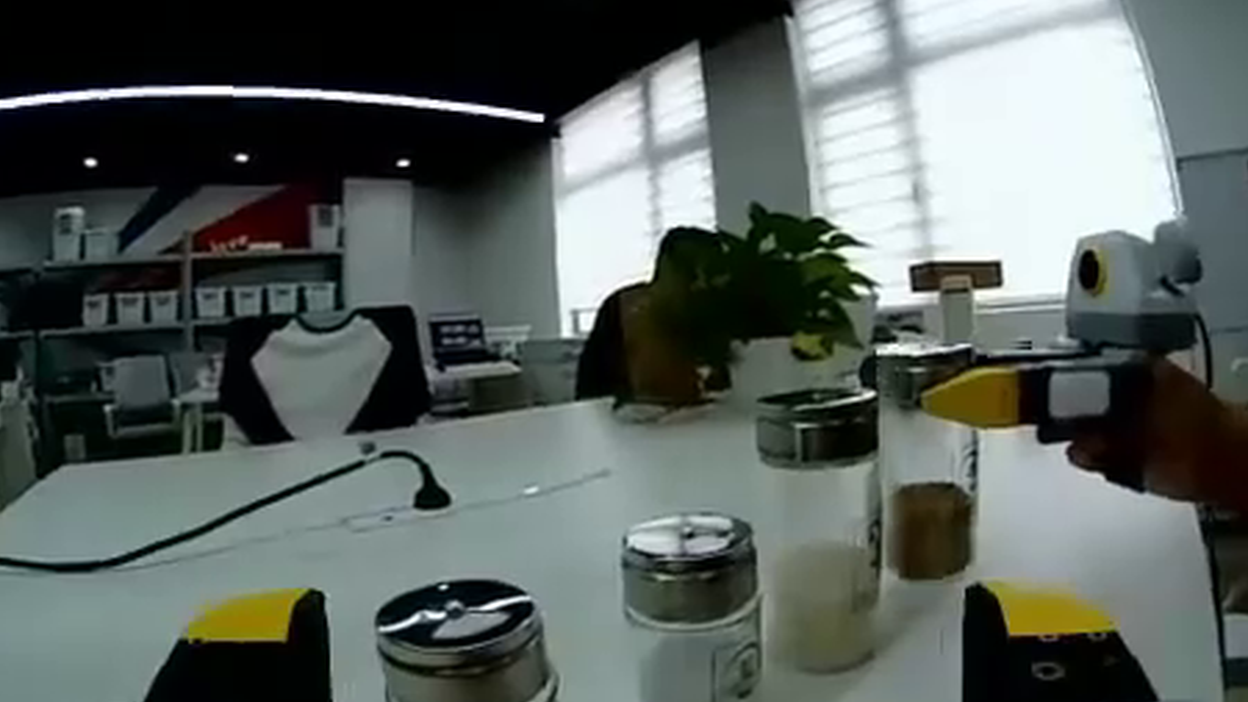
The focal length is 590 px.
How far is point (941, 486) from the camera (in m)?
0.261
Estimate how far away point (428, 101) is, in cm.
346.1
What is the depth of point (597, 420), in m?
1.084
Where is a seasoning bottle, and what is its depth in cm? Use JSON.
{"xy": [461, 650], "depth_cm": 11.4}
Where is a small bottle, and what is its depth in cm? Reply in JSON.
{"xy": [924, 453], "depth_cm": 26.2}
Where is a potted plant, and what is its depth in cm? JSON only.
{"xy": [752, 303], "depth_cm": 99.1}
